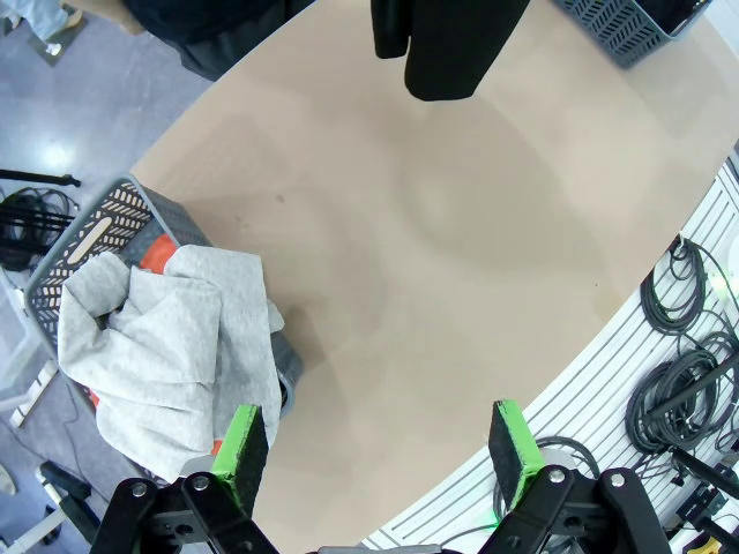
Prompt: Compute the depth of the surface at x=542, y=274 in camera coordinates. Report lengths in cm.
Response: 49.5

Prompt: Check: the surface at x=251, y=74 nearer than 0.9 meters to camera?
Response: yes

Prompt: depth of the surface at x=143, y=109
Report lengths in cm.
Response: 137.2

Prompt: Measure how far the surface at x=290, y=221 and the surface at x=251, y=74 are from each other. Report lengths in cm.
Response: 21.2

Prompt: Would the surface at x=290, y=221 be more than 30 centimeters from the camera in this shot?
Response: yes

